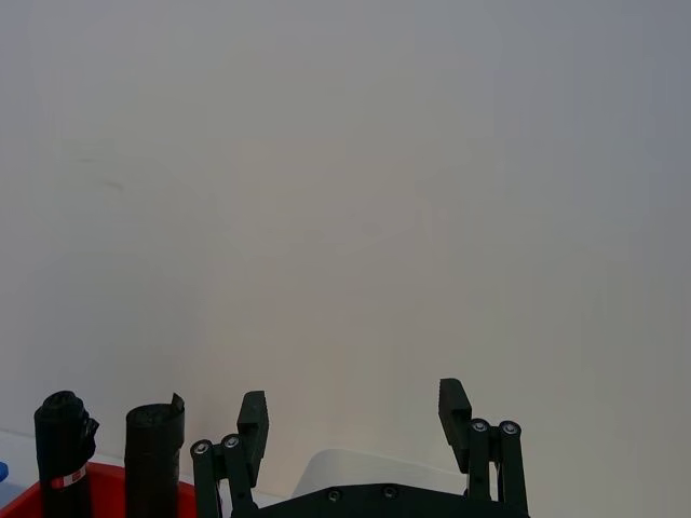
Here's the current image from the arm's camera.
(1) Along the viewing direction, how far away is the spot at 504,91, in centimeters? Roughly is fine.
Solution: roughly 38 centimetres
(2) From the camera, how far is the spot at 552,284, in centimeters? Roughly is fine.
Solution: roughly 40 centimetres
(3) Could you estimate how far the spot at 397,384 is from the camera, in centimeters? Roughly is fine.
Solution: roughly 45 centimetres
